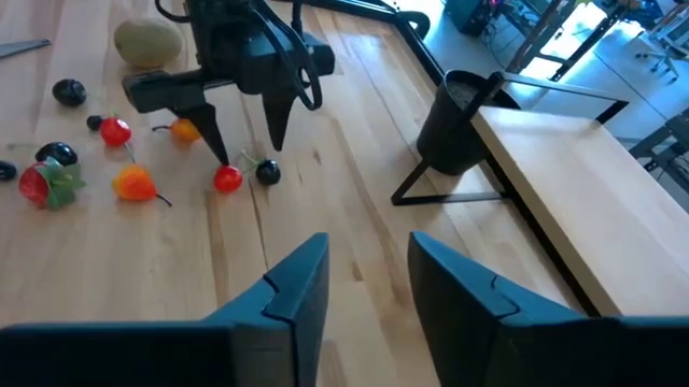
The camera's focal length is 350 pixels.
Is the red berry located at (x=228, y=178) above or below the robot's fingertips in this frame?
Above
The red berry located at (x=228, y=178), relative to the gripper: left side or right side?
Left
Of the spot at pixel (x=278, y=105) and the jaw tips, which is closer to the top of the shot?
The spot at pixel (x=278, y=105)
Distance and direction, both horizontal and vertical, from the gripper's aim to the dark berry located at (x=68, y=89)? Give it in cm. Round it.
Left 26 cm; up 3 cm
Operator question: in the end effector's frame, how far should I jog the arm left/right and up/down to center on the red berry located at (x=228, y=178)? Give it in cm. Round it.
Left 11 cm; down 5 cm
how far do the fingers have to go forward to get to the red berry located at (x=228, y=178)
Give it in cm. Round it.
21 cm
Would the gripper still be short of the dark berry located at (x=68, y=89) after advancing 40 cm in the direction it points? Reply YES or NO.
NO
